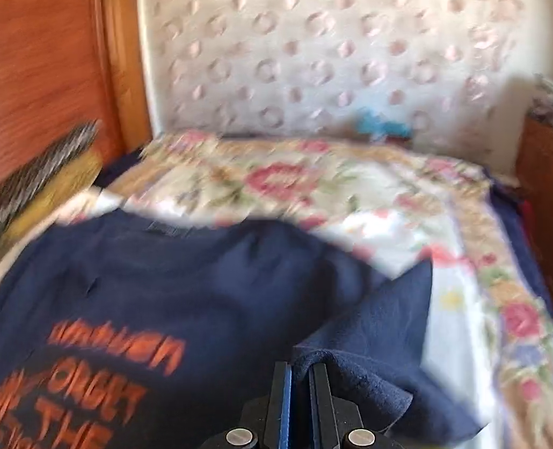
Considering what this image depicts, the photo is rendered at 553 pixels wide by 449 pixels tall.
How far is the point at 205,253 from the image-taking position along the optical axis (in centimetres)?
27.4

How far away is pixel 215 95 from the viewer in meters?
2.05

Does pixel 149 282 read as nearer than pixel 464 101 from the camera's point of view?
Yes

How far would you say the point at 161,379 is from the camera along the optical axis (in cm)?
17.4

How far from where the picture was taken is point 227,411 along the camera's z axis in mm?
153

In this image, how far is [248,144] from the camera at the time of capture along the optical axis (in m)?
1.35

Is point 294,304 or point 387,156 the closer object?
point 294,304

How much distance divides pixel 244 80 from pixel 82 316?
6.492ft

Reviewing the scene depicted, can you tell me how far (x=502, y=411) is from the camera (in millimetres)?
324

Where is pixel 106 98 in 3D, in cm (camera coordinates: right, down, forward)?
(-70.6, -56.0, 120.5)

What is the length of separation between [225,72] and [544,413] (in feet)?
7.13

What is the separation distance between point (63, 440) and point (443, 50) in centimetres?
203.7

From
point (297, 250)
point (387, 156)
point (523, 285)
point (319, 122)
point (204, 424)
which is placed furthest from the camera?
point (319, 122)

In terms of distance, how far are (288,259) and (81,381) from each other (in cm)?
17.6

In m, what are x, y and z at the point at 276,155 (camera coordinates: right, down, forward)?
(-0.001, -0.257, 1.229)

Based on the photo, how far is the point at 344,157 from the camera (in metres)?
1.20

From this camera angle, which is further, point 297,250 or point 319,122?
point 319,122

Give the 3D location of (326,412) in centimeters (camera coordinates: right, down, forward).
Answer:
(1.3, 4.9, 7.7)

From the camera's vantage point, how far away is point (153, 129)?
2272 millimetres

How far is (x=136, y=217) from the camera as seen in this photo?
36.0 centimetres

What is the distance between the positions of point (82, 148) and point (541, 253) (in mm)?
1760

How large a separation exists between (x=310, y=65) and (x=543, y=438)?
1.96 m

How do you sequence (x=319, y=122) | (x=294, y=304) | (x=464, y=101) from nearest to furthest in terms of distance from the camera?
(x=294, y=304), (x=464, y=101), (x=319, y=122)
